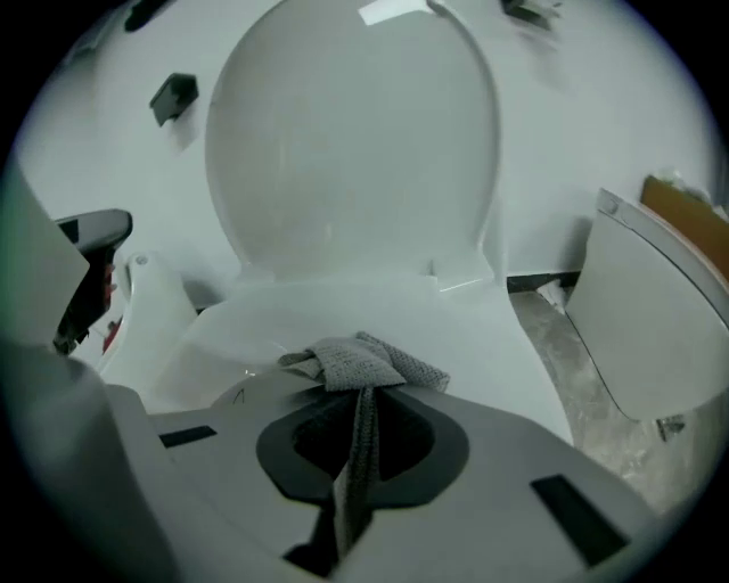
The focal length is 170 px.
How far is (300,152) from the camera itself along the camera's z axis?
149mm

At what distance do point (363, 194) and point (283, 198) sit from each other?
0.324 ft

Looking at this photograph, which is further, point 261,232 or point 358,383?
point 261,232

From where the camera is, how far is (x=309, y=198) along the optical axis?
0.175 metres

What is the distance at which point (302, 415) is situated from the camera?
0.063m

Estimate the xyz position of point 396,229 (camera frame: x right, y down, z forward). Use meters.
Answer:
(0.030, -0.065, 0.168)

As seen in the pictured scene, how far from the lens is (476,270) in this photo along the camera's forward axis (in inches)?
6.22

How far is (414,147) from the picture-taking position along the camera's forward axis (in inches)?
4.91

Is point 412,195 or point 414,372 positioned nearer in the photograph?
point 414,372

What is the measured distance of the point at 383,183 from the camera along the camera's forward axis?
0.150 m

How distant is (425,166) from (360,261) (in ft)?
0.383

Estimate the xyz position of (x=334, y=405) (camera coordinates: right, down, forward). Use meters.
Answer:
(-0.016, 0.054, 0.074)

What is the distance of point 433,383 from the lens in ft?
0.339

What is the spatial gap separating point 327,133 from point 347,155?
3.4 cm

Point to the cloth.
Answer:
(368, 362)

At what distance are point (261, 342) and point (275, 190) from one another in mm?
172

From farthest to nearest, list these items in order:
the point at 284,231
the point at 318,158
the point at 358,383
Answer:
the point at 284,231
the point at 318,158
the point at 358,383

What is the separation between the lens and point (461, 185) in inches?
4.98
